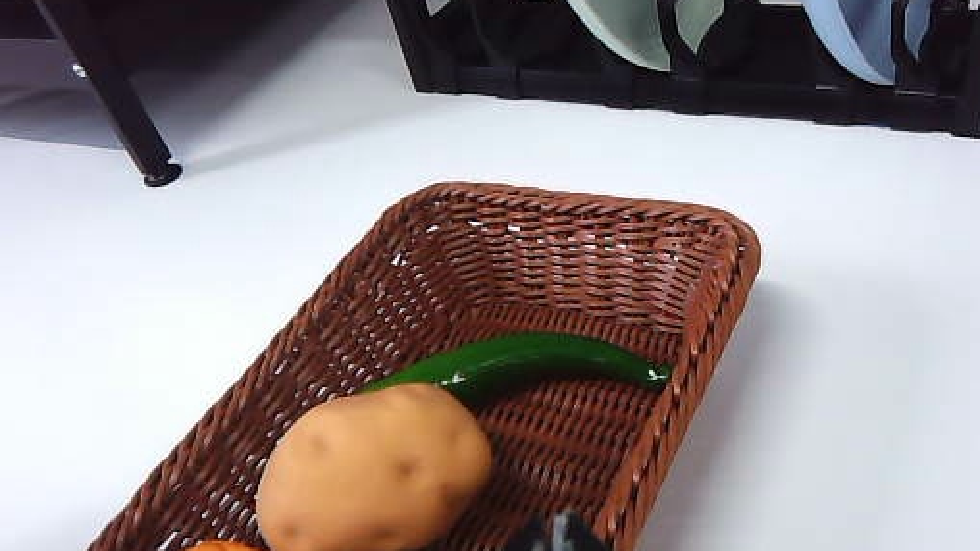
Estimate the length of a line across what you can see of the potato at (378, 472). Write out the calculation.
Real size ≈ 8.8 cm
Edges: (257, 505), (487, 444)
Size in the image = √((487 - 257)² + (505 - 444)²) = 238 px
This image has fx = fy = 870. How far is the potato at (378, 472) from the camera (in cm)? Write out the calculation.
Distance from the camera = focal length × real size / size in the image = 870 × 8.8 / 238 = 32.2 cm
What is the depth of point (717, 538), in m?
0.353
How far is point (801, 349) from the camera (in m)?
0.415
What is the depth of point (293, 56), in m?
0.766
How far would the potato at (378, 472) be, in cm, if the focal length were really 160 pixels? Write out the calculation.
Distance from the camera = focal length × real size / size in the image = 160 × 8.8 / 238 = 5.9 cm
